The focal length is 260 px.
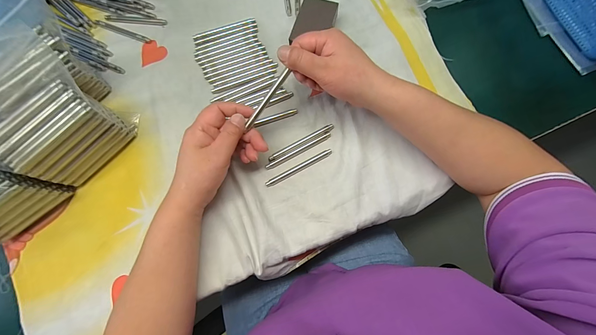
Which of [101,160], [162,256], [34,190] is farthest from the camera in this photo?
[101,160]

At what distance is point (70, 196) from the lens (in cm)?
33.7

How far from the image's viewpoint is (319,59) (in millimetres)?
266

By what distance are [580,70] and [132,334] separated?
629 mm

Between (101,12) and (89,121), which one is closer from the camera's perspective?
(89,121)

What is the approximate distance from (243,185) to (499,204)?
28.8 cm

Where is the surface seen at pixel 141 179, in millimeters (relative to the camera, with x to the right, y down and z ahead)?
(-200, 16, 340)

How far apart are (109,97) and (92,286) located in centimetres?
24.7

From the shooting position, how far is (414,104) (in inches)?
10.58

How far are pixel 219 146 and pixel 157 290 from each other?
0.504ft

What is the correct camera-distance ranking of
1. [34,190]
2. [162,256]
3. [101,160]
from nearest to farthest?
[162,256] < [34,190] < [101,160]

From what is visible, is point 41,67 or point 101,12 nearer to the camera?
point 41,67

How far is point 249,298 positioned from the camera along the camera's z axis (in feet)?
1.549

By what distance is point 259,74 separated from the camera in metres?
0.366

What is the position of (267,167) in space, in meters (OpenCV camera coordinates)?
(-0.039, 0.001, 0.340)

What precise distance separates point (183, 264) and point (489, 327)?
0.892ft

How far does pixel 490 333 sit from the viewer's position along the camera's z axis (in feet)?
0.615

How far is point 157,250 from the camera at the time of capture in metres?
0.266

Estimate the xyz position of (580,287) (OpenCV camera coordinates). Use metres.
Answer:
(0.188, 0.079, 0.172)

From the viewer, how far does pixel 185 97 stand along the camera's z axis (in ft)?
1.197

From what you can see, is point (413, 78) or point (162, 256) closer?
point (162, 256)

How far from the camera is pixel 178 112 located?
0.359m

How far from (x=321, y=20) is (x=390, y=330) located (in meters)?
0.366
